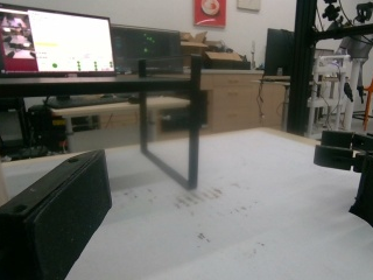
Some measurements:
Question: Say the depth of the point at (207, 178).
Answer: Approximately 0.39 m.

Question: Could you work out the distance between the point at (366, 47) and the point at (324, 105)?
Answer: Approximately 0.83 m.

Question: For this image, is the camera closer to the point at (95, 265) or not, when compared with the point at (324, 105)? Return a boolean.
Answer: True

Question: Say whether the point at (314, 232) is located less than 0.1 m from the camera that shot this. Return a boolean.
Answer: False

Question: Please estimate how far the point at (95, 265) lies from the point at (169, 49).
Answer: Approximately 1.84 m.

